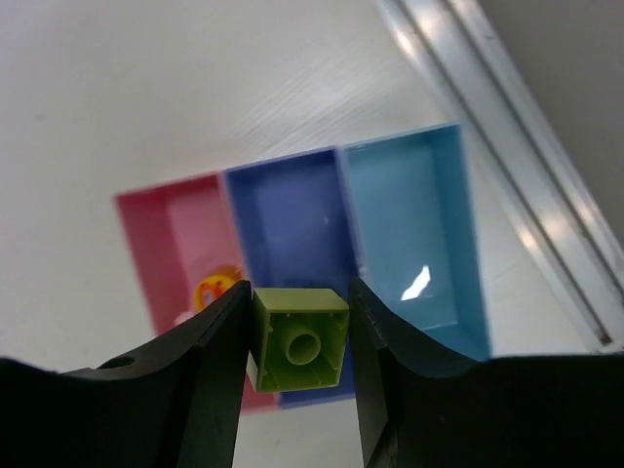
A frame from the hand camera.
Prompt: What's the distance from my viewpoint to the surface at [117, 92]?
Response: 30.4 cm

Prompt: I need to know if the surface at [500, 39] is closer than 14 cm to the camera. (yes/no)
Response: No

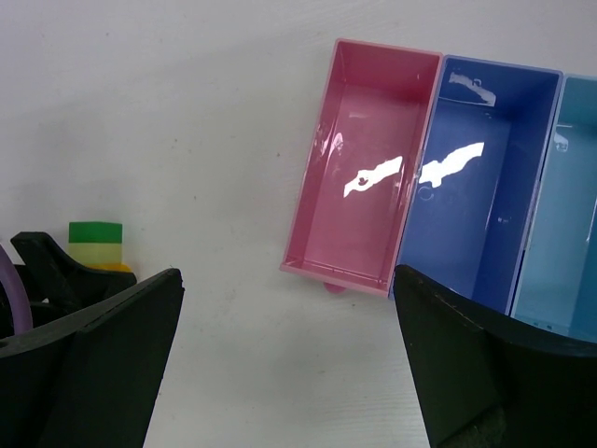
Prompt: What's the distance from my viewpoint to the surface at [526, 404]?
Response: 6.3 cm

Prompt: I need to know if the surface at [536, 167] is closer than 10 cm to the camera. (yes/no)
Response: No

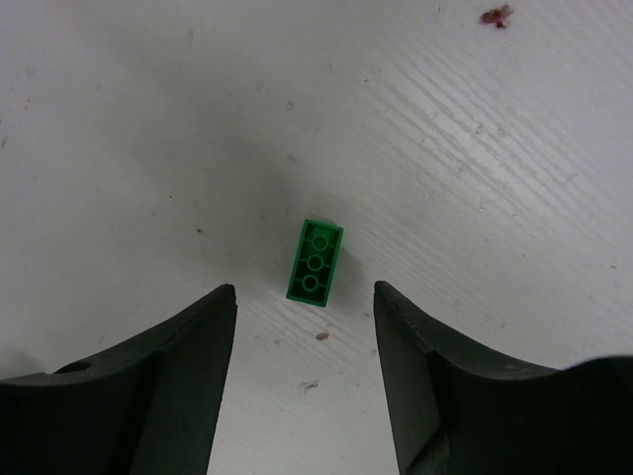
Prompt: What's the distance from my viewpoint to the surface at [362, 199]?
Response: 15.7 cm

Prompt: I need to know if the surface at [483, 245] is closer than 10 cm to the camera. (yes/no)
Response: No

